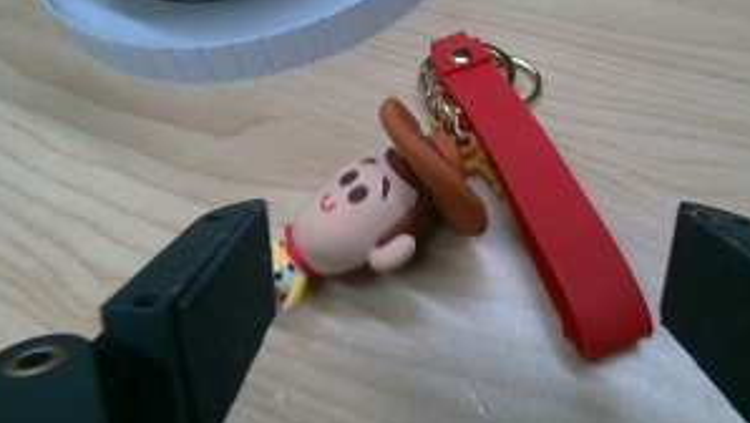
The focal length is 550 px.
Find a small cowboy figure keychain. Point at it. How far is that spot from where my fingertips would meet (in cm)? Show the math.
Where the fingertips would meet: pixel (467, 248), depth ≈ 11.2 cm
Small cowboy figure keychain: pixel (353, 232), depth ≈ 12.5 cm
Forward = object depth - fingertip depth = 12.5 - 11.2 = 1.3 cm
Right of the fingertips ≈ -2.5 cm
Down from the fingertips ≈ -0.3 cm
Distance = sqrt(forward^2 + right^2 + down^2) = sqrt(1.3^2 + (-2.5)^2 + (-0.3)^2) = 2.8 cm
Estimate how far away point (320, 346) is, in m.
0.133
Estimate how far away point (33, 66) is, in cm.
19.6
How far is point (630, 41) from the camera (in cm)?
18.0
